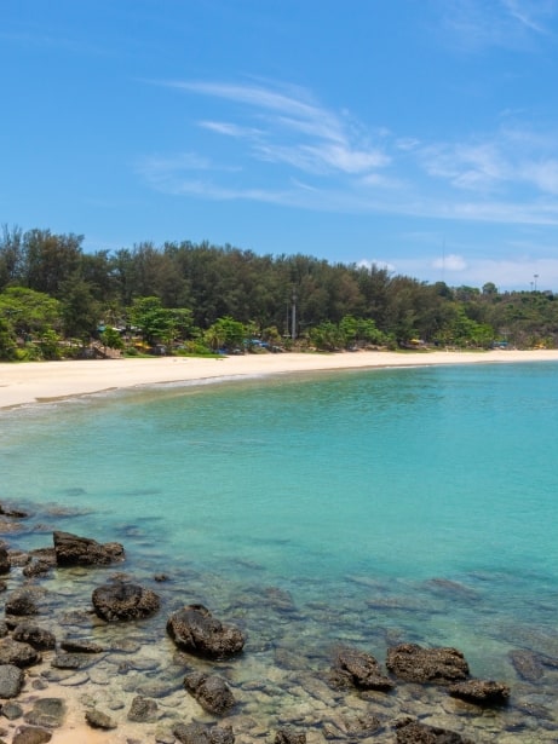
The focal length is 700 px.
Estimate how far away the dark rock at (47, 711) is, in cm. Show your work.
Endpoints: (24, 714), (66, 714)
Real span: about 37.3 cm
Span in pixels = 66 - 24 = 42 px
Distance = focal length * real span / span in pixels = 700 * 37.3 / 42 = 621.7 cm
